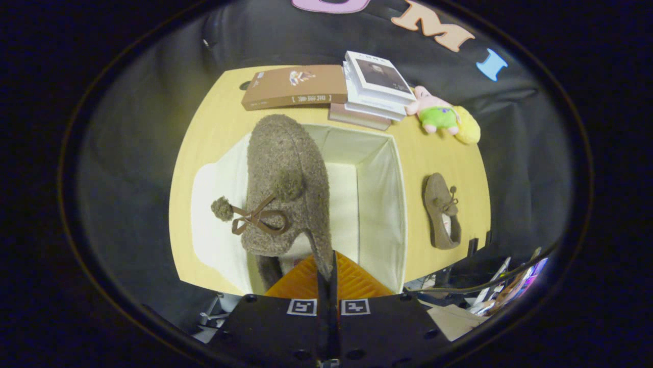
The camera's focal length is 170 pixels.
> From where this photo was taken, how far away is the surface at (443, 122)? [centimeters]
Roughly 40.0 cm from the viewpoint.
> The surface at (443, 122) and the surface at (441, 213): distance? [centimeters]
32.8 cm
> How far back from the lens is the surface at (332, 189)? [centimeters]
Roughly 35.2 cm from the viewpoint.
> What's the distance to the surface at (441, 213) from the camera position? [centimeters]
It's 34.5 cm away.
> In this picture, how far from the camera is the surface at (330, 277)? [centimeters]
Close to 9.5 cm.
